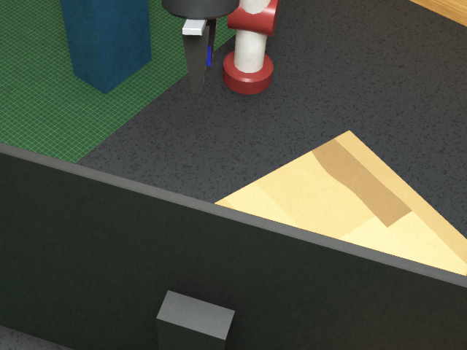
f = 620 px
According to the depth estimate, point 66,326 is 620 mm from the camera.
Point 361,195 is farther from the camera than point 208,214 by 518 mm.
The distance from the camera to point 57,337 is 654 mm.
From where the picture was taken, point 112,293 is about 528 mm away.
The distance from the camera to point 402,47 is 1128 mm.
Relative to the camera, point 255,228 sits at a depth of 390 mm.
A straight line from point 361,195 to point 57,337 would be 475 mm long.
